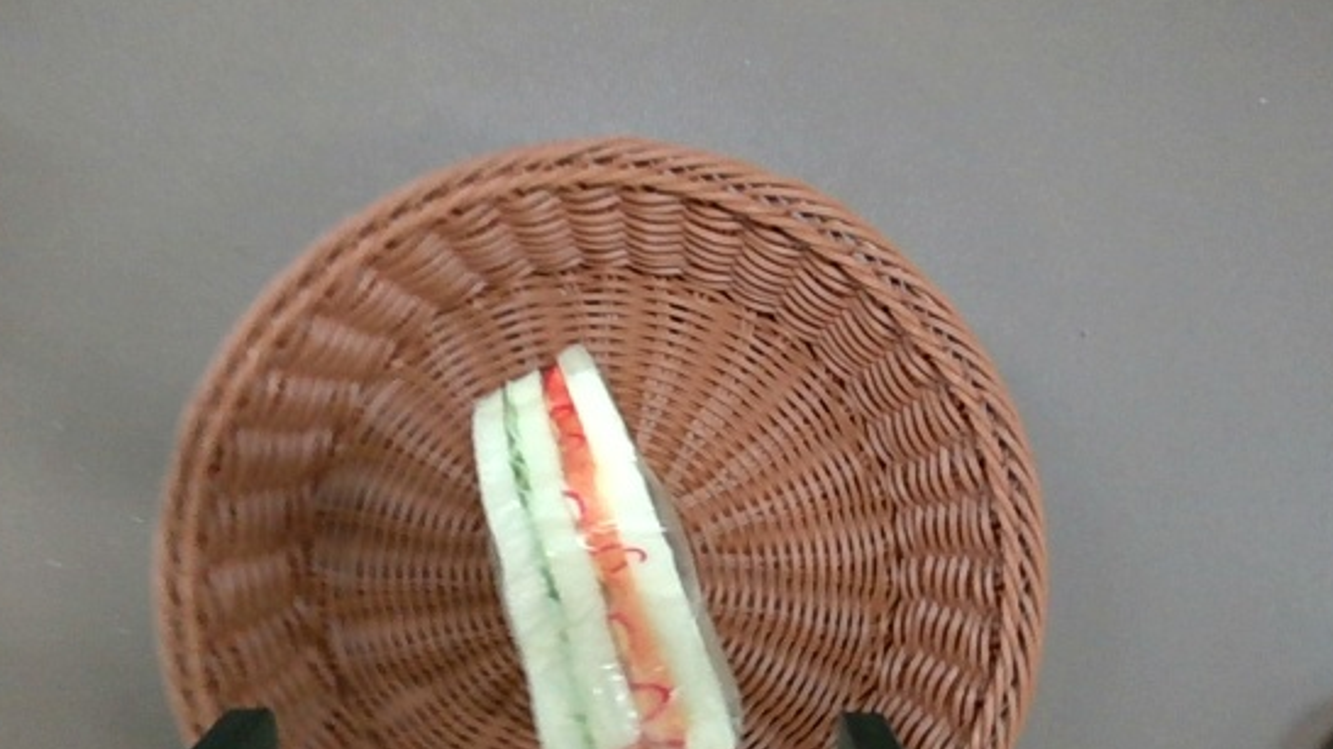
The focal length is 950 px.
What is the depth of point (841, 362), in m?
0.34
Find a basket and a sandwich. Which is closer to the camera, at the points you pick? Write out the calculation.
Basket: at (335, 367), depth ≈ 32.8 cm
Sandwich: at (604, 611), depth ≈ 26.0 cm
Depths: 26.0 < 32.8
Answer: sandwich
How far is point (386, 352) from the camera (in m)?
0.34
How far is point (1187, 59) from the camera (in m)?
0.36
